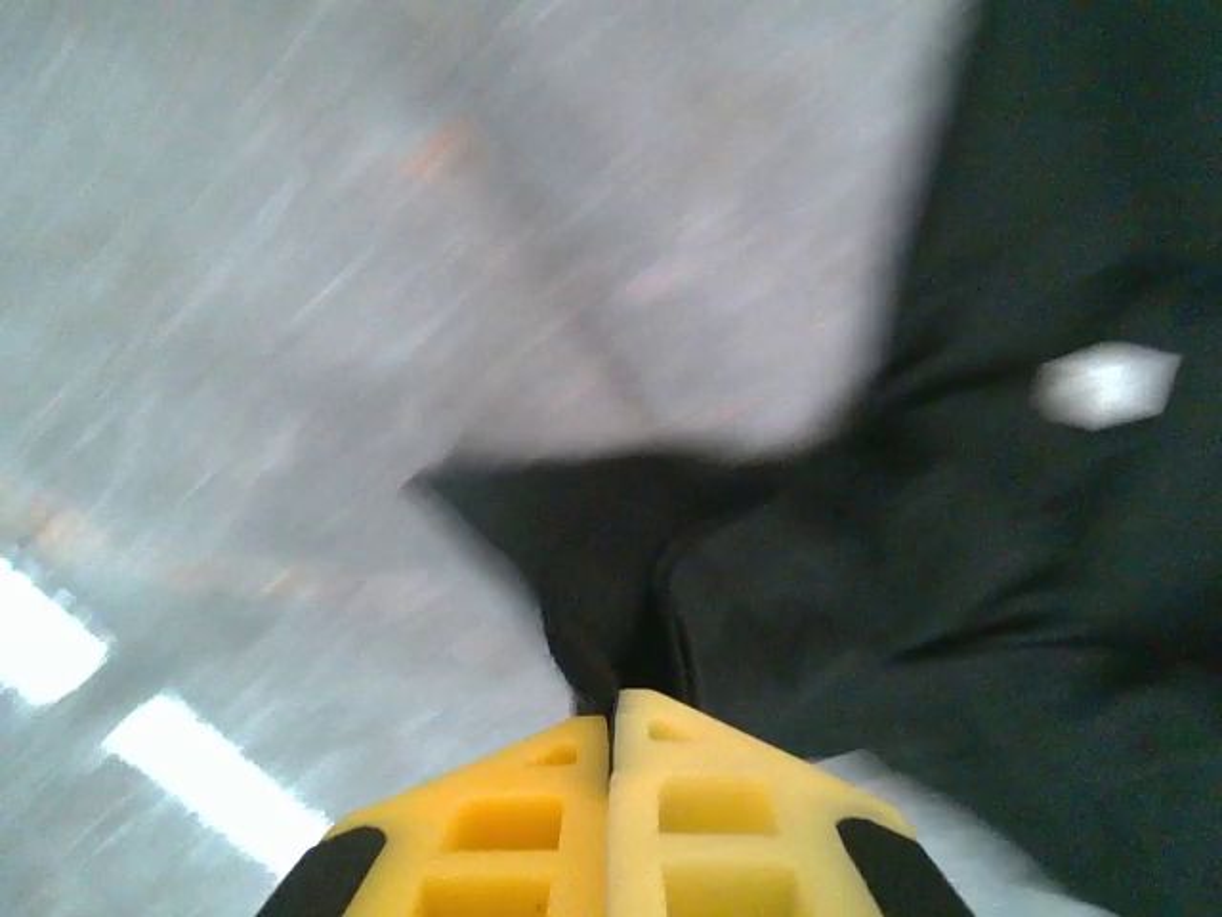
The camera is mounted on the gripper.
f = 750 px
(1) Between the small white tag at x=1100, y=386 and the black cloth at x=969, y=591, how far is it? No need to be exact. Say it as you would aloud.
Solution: Nine centimetres.
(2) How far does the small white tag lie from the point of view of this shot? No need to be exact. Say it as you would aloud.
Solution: Twenty-eight centimetres.
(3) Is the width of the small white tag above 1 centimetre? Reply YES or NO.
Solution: YES.
